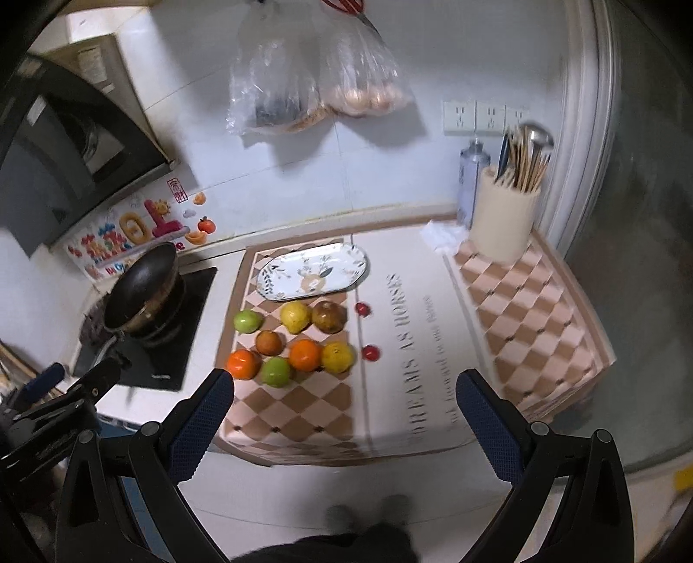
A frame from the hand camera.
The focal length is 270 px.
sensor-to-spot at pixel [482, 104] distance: 18.3 inches
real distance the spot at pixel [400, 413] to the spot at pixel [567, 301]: 18.4 inches
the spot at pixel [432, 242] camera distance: 25.5 inches
